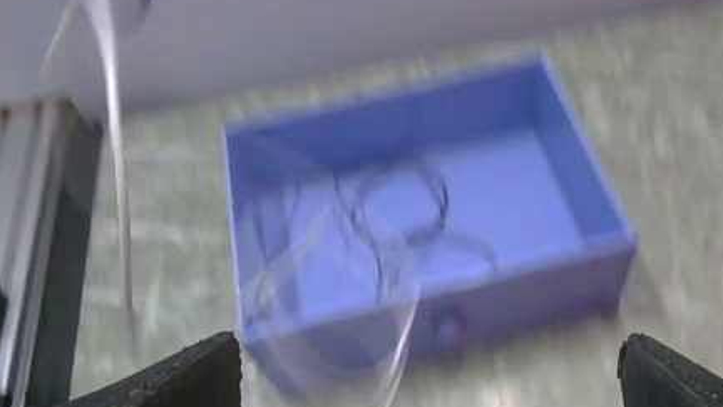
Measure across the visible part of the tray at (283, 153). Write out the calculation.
True size ≈ 22.7 cm
Opposite edges: (234, 268), (609, 185)
Apparent size = √((609 - 234)² + (268 - 185)²) = 384 px
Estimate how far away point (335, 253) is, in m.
0.46
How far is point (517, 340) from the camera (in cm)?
42.0
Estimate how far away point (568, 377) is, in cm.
40.3
